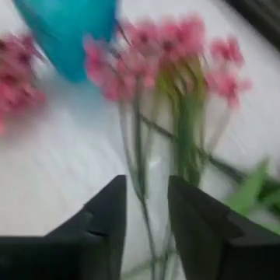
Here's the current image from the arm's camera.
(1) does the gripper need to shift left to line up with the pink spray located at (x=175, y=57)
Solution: No
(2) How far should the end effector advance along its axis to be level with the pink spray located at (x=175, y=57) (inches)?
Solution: 5.1
